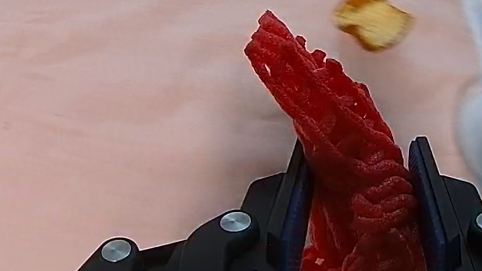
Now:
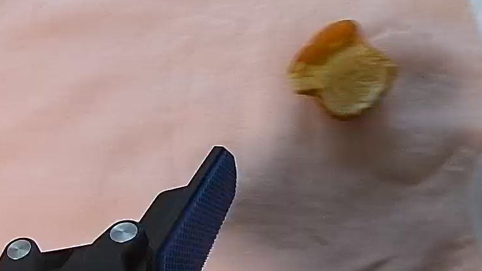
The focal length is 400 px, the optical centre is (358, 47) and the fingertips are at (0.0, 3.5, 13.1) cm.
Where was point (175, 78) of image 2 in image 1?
[247, 5]
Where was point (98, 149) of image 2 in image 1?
[180, 49]
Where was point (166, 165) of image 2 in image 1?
[238, 67]
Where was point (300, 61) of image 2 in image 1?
[347, 4]
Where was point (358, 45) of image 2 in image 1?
[383, 3]
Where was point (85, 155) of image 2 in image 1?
[168, 53]
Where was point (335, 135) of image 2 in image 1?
[366, 60]
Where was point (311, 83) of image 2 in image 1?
[350, 22]
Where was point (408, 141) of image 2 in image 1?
[415, 73]
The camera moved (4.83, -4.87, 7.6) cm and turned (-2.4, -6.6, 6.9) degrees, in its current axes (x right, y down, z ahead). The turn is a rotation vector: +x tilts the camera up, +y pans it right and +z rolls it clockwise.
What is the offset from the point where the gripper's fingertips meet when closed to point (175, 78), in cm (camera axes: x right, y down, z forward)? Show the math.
In image 1: (247, 5)
Lens distortion: too large to triangulate
Estimated depth ≈ 19.6 cm
Right of the camera ≈ -9.7 cm
Down from the camera ≈ 1.6 cm
Offset = (right, down, depth) - fingertips = (-9.7, 1.6, 19.6) - (0.0, 3.5, 13.1) = (-9.7, -1.9, 6.5) cm
If I closed now, would that point be between the fingertips? no
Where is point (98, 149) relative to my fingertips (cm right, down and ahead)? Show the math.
In image 1: (180, 49)
Lens distortion: too large to triangulate
Estimated depth ≈ 16.7 cm
Right of the camera ≈ -13.2 cm
Down from the camera ≈ 5.2 cm
Offset = (right, down, depth) - fingertips = (-13.2, 5.2, 16.7) - (0.0, 3.5, 13.1) = (-13.2, 1.7, 3.6) cm
If I closed now, would that point be between the fingertips? no
